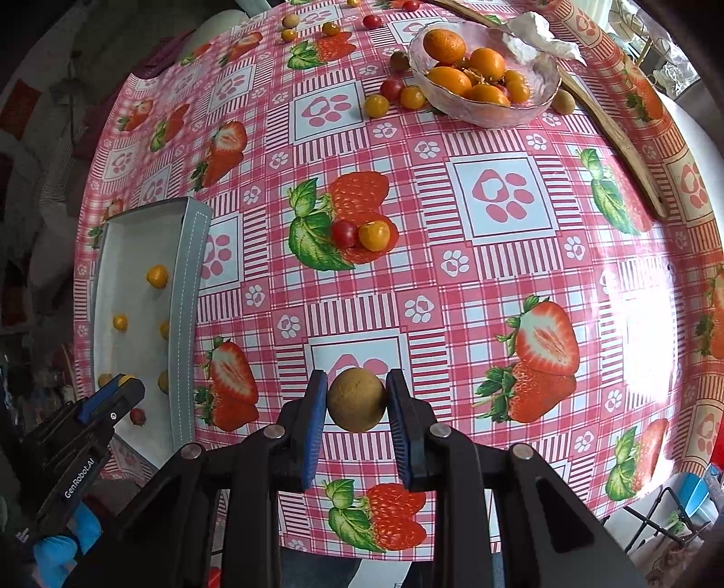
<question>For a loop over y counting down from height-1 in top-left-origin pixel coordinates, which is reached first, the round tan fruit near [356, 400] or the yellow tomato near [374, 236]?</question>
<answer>the round tan fruit</answer>
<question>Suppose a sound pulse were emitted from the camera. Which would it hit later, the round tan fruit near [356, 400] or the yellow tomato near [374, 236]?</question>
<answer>the yellow tomato</answer>
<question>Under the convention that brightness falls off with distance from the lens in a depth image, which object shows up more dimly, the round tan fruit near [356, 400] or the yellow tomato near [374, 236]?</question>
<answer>the yellow tomato</answer>
